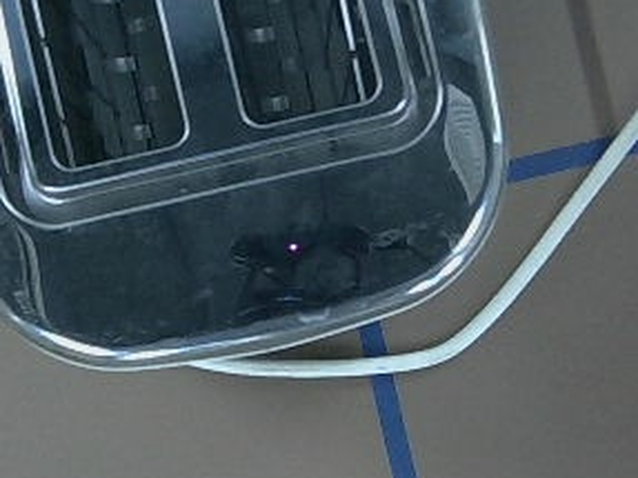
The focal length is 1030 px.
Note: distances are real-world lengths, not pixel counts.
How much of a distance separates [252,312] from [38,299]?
5.7cm

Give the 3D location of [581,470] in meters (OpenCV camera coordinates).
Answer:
(0.113, 0.100, 0.449)

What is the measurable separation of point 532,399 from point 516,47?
0.15 m

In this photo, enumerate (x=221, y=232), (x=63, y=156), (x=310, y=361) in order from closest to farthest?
(x=221, y=232), (x=63, y=156), (x=310, y=361)

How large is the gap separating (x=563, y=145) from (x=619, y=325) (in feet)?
0.27

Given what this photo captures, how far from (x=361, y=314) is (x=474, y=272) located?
190 millimetres

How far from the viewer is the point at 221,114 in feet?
0.90

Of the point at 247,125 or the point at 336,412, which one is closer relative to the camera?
the point at 247,125

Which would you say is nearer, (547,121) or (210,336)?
(210,336)

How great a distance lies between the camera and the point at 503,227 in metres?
0.46

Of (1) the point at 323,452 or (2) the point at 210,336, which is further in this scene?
(1) the point at 323,452

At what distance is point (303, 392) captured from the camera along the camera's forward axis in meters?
0.45

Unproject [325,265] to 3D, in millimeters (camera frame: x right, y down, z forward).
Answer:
(2, 7, 272)

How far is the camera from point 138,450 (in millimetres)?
450

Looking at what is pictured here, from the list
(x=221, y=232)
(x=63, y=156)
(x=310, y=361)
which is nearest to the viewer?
(x=221, y=232)

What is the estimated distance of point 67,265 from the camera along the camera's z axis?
27.2 cm

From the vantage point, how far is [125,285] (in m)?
0.27

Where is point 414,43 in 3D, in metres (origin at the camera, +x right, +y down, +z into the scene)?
(0.025, -0.051, 0.277)

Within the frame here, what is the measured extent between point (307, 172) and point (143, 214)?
0.04 metres

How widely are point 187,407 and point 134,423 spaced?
25 mm

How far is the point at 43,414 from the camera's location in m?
0.45

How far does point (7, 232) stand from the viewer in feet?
0.89

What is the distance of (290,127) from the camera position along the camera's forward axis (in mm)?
274
